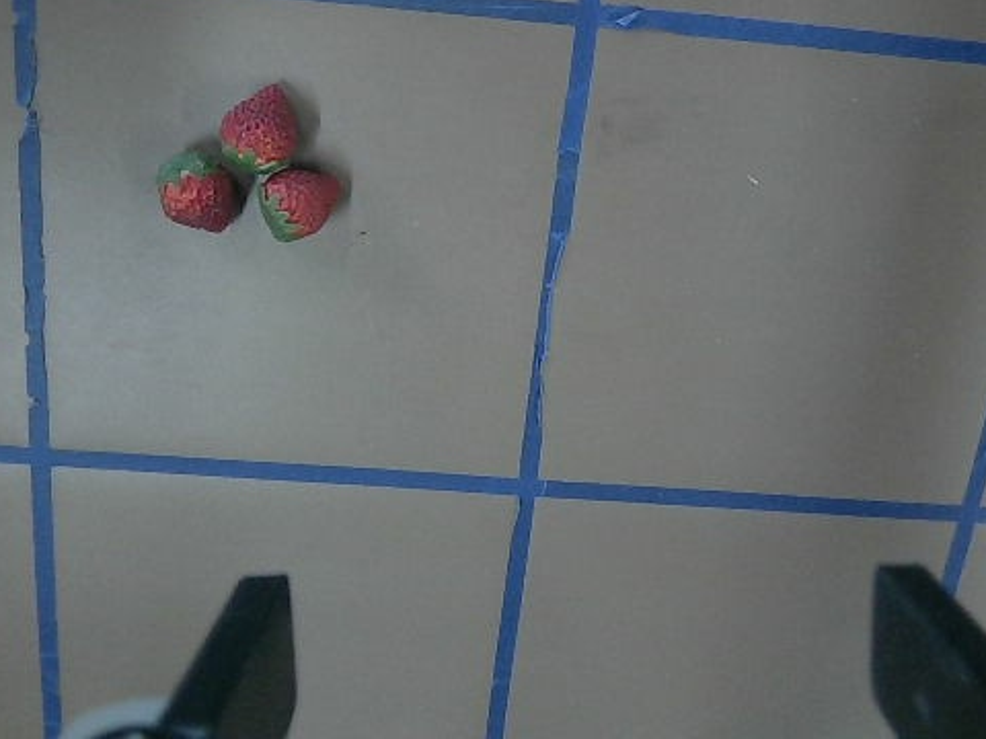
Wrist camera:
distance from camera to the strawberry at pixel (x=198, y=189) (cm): 41
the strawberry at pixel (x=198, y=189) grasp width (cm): 4
